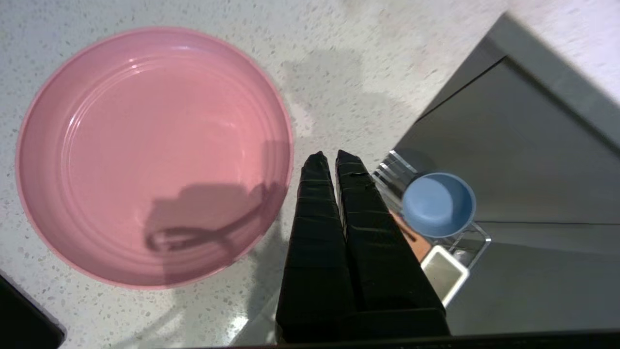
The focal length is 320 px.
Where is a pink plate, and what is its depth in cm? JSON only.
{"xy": [146, 155], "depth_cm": 26.0}
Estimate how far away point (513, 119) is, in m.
0.456
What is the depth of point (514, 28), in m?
0.318
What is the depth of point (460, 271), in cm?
55.4
